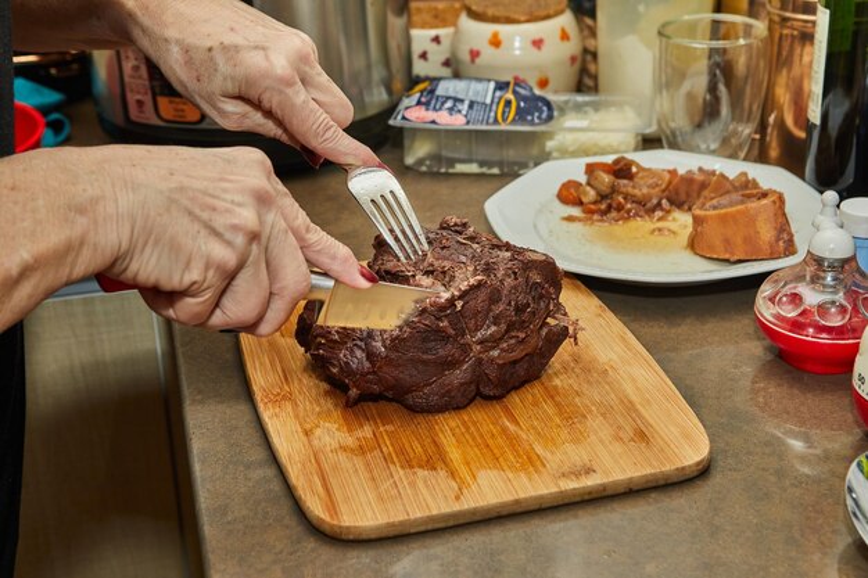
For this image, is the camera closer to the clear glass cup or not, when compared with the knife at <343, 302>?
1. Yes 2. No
2.

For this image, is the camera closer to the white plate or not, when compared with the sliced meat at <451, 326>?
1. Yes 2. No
2.

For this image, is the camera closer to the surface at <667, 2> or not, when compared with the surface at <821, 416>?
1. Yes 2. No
2.

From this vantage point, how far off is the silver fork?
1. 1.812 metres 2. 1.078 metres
2.

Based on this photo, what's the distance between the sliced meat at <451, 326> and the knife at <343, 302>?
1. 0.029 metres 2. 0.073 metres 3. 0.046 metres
2.

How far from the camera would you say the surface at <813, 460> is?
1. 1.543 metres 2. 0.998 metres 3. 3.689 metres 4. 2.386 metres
2.

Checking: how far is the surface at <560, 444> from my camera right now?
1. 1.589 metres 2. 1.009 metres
2.

